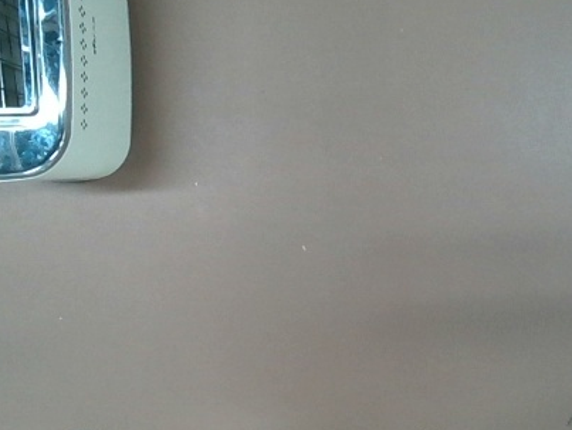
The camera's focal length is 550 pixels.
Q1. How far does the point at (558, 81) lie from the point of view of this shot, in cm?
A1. roughly 59.5 cm

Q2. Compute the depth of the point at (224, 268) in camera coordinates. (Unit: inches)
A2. roughly 24.7 in

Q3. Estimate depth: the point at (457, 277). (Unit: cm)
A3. roughly 61.4 cm

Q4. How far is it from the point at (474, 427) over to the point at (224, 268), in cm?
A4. roughly 34.7 cm

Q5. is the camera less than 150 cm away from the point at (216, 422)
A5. yes

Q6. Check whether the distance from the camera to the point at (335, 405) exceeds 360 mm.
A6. yes

